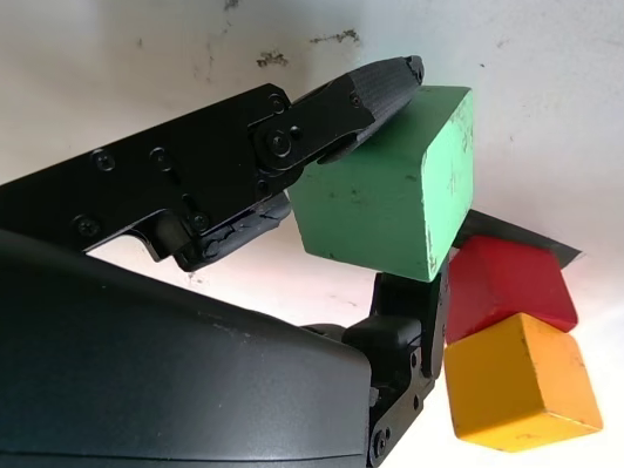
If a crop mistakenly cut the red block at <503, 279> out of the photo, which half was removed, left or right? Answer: Right.
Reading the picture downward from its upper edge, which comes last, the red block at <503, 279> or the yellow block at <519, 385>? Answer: The yellow block.
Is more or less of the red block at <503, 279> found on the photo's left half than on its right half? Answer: Less.
